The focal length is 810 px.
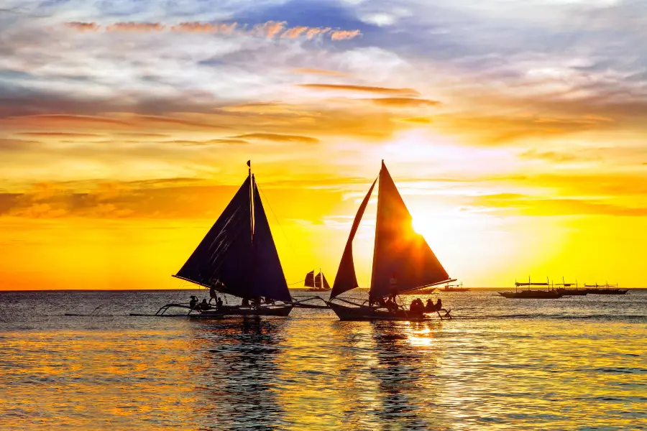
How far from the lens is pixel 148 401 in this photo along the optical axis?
3891cm

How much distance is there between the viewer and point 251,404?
3781cm

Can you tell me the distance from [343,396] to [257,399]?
14.0ft

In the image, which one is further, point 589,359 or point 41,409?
point 589,359

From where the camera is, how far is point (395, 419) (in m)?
33.6

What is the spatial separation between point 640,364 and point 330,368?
22.0 meters

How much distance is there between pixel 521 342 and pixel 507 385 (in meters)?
34.5

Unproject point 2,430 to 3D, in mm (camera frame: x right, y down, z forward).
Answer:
(-12369, 8296, 31109)

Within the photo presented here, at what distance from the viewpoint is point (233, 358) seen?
2359 inches

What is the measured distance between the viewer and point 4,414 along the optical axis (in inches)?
1380

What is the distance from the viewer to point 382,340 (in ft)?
255

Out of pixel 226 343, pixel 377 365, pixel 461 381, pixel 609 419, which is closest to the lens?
pixel 609 419

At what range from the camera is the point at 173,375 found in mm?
49719

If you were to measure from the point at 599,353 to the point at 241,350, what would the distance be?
2937 cm

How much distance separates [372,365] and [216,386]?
13.7 meters

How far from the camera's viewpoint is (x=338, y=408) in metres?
36.2

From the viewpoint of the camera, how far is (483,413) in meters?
34.9

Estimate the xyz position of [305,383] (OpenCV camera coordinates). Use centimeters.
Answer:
(-103, 940, 4522)

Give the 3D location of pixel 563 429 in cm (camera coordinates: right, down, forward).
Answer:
(937, 836, 3156)

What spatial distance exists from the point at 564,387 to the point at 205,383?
19.9m

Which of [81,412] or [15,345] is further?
[15,345]

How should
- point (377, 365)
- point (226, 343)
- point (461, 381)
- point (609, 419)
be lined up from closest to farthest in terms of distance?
point (609, 419) → point (461, 381) → point (377, 365) → point (226, 343)

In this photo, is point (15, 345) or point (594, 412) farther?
point (15, 345)
